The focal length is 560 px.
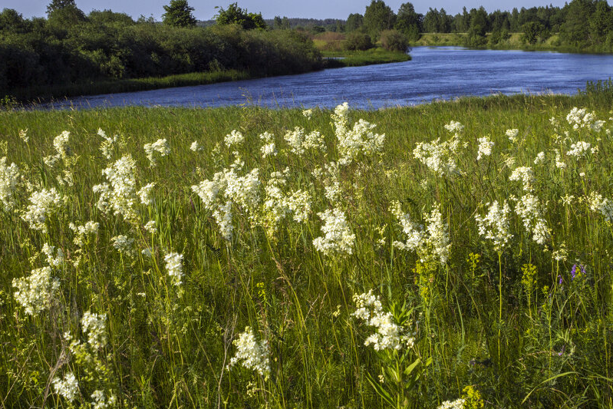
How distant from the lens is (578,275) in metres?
2.74

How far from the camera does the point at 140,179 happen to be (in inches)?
232

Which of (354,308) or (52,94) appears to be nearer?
(354,308)

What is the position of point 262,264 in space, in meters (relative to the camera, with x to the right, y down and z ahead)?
(-0.26, 0.36, 3.42)

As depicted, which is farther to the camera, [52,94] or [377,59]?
[377,59]

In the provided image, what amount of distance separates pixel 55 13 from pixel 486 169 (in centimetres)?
6150

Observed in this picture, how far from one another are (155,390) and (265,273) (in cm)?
106

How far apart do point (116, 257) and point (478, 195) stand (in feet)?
8.67

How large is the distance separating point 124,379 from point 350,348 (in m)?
1.01

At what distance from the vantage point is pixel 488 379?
2151 millimetres

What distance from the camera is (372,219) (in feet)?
12.3

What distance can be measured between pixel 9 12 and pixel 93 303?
4669 centimetres

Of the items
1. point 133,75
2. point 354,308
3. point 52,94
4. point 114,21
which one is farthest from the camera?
point 114,21

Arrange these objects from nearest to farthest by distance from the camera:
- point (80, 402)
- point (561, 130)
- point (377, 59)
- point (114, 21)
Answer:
point (80, 402), point (561, 130), point (114, 21), point (377, 59)

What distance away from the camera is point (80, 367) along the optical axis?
2671 millimetres

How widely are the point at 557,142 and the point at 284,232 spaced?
424 centimetres

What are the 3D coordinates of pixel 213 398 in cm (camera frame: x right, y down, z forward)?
(-38, 80, 240)

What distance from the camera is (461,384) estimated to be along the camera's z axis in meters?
2.17

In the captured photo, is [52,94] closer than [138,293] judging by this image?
No

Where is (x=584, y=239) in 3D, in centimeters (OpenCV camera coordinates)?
(185, 24, 362)

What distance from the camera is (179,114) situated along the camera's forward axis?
49.8 ft

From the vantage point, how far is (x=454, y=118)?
11.6 metres

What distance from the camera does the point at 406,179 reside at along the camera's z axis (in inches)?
190
